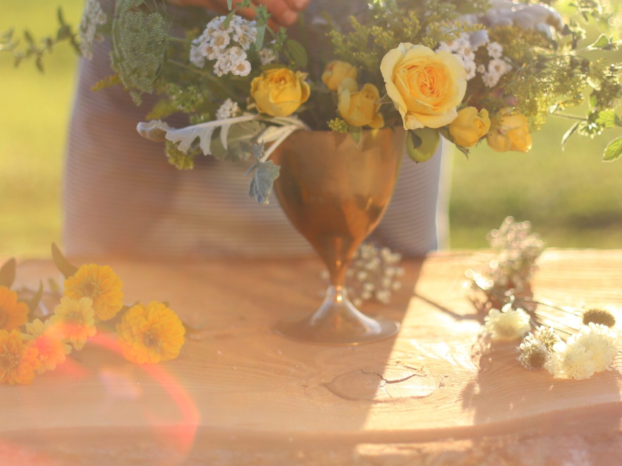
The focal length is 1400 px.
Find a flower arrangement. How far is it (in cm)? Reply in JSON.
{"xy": [410, 48], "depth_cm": 90.1}
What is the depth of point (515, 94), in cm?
93.5
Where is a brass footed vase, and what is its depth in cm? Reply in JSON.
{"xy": [337, 218], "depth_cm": 98.5}
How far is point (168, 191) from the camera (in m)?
1.27
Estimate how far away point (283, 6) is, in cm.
97.6
